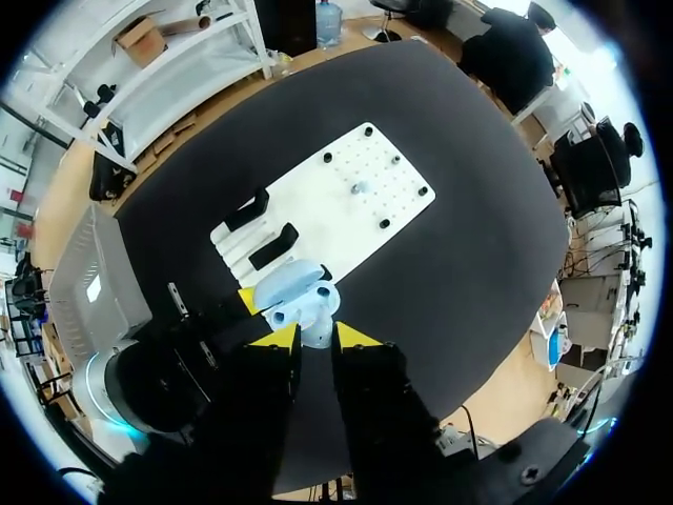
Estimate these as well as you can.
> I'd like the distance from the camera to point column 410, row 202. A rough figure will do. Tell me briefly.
I'd say 29 centimetres.
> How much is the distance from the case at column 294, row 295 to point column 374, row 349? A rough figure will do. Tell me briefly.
I get 6 centimetres.
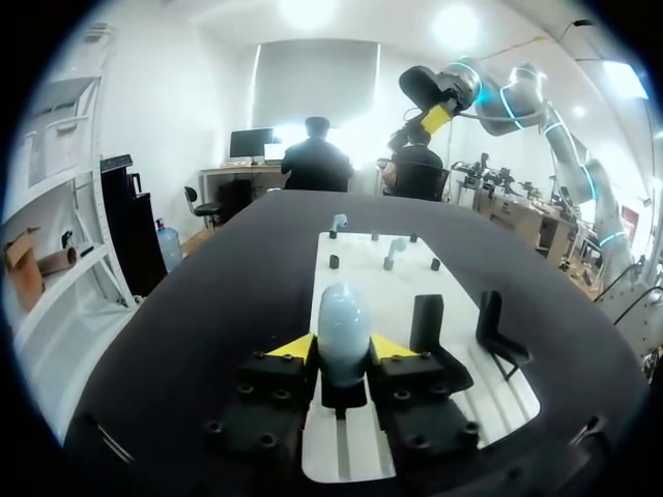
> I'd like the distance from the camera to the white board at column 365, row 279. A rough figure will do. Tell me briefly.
I'd say 22 centimetres.
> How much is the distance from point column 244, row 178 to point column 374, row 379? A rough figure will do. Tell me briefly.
I get 271 centimetres.
